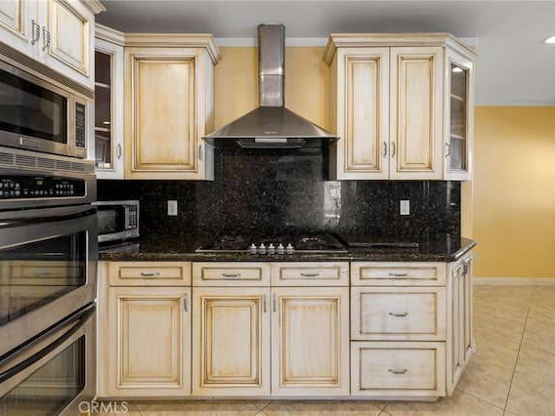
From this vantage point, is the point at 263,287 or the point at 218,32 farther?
the point at 218,32

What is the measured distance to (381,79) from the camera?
2.21 meters

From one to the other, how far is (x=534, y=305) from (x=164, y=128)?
4228 millimetres

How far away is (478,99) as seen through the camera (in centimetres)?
419

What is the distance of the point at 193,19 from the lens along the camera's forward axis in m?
2.25

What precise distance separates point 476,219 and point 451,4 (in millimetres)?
3132

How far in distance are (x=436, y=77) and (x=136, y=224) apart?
7.28 feet

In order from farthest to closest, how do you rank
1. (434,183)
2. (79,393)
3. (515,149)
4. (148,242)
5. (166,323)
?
(515,149) → (434,183) → (148,242) → (166,323) → (79,393)

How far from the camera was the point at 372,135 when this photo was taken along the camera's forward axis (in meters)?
2.24

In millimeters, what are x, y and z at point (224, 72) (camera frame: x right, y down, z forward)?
(-412, -1042, 2560)

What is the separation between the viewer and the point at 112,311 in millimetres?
1835

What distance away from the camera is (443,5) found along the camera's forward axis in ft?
6.92

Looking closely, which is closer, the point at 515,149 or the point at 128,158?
the point at 128,158

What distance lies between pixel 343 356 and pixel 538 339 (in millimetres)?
2155

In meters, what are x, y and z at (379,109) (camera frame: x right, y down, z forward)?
(0.67, -0.65, 2.22)

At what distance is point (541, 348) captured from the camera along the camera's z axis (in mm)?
2753

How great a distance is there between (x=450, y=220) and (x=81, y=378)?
8.60 feet

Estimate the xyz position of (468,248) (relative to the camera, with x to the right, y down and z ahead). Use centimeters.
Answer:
(121, 26, 214)

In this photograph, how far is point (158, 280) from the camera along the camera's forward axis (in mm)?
1847

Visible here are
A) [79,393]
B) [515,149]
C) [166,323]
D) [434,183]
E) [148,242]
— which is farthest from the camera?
[515,149]

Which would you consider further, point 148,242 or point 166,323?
point 148,242

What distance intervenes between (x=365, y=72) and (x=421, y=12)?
0.52 m

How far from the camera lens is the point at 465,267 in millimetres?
2196
